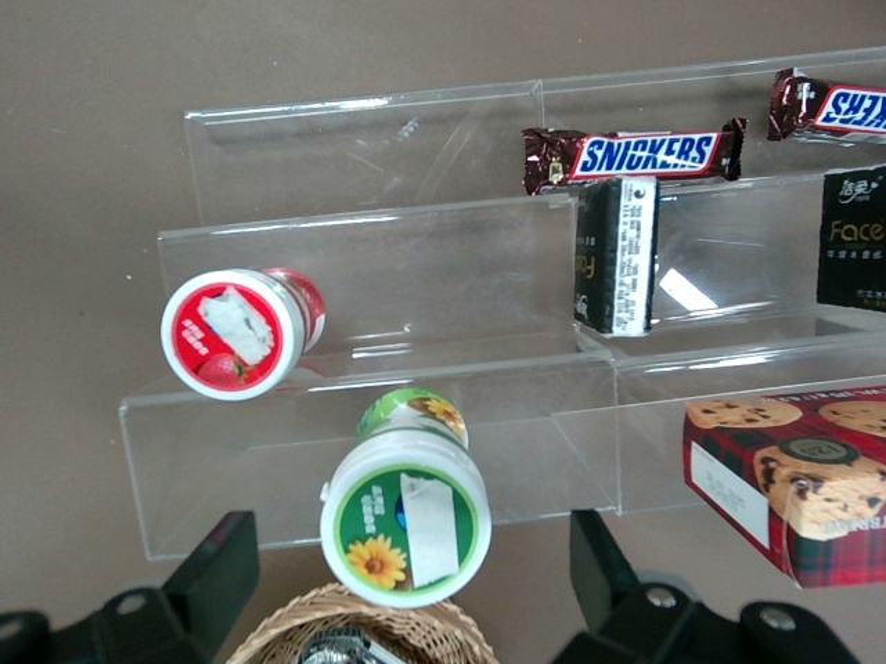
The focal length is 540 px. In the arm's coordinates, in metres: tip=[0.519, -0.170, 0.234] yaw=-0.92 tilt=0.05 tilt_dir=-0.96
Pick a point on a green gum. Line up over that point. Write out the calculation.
Green gum: at (406, 516)
Where the gripper would land: (416, 499)
Gap right in the image ≈ -0.003 m
Gap up in the image ≈ -0.006 m
Image right, in the arm's axes = (cos(yaw), sin(yaw)) = (cos(-0.92), sin(-0.92)) = (0.606, -0.796)
Image up, in the arm's axes = (-sin(yaw), cos(yaw)) = (0.796, 0.606)
Move = gap right × image right + gap up × image up = -0.003 × (0.606, -0.796) + (-0.006) × (0.796, 0.606) = (-0.007, -0.001) m
Goal = tip + move = (0.519, -0.170) + (-0.007, -0.001) = (0.512, -0.171) m
Length of the move = √((-0.007)² + (-0.001)²) = 0.007 m
Lined up before the move (within 0.02 m)? 0.007 < 0.02, so yes
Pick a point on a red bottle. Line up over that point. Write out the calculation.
Red bottle: at (237, 329)
Where the gripper would land: (416, 499)
Gap right in the image ≈ -0.073 m
Gap up in the image ≈ 0.048 m
Image right, in the arm's axes = (cos(yaw), sin(yaw)) = (cos(-0.92), sin(-0.92)) = (0.606, -0.796)
Image up, in the arm's axes = (-sin(yaw), cos(yaw)) = (0.796, 0.606)
Move = gap right × image right + gap up × image up = -0.073 × (0.606, -0.796) + 0.048 × (0.796, 0.606) = (-0.006, 0.087) m
Goal = tip + move = (0.519, -0.170) + (-0.006, 0.087) = (0.513, -0.083) m
Length of the move = √((-0.006)² + 0.087²) = 0.087 m
Lined up before the move (within 0.02 m)? 0.087 ≥ 0.02, so no
